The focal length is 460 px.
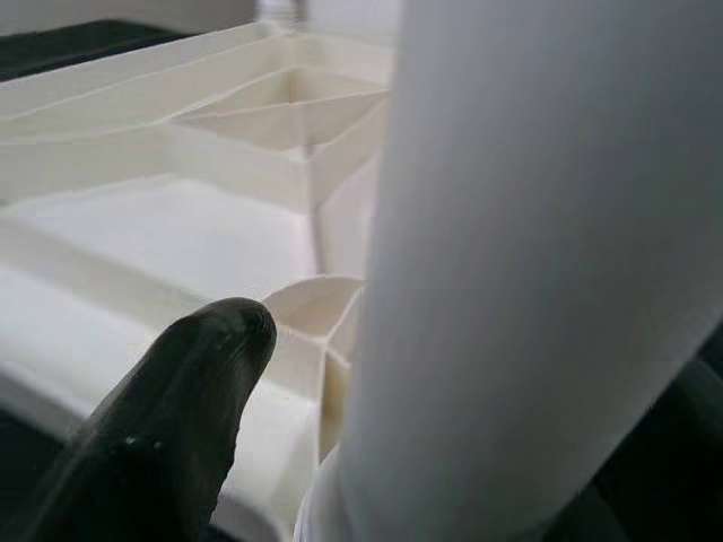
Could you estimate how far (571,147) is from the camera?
0.138ft

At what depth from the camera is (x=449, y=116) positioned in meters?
0.042

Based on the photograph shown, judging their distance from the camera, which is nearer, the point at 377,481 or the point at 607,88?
the point at 607,88

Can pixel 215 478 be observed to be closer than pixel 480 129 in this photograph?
No

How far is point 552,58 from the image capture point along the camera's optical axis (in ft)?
0.130

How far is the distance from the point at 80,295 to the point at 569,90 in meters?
0.191

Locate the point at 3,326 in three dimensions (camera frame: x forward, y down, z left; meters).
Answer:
(0.166, 0.023, 0.131)

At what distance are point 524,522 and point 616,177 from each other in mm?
48

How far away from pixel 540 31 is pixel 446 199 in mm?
17

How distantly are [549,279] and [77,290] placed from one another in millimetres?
186

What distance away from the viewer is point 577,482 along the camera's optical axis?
0.064 metres

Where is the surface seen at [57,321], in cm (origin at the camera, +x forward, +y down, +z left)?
(17.3, 2.2, 11.6)

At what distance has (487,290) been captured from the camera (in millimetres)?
51

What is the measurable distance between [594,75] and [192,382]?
0.198ft

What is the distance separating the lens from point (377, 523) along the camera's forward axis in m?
0.065

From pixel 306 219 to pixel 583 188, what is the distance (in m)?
0.228

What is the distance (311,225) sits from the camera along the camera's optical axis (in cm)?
26.1

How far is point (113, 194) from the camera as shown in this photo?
0.886ft

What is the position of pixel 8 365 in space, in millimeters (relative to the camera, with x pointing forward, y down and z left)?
(155, 35, 121)

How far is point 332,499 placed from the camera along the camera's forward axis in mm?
74
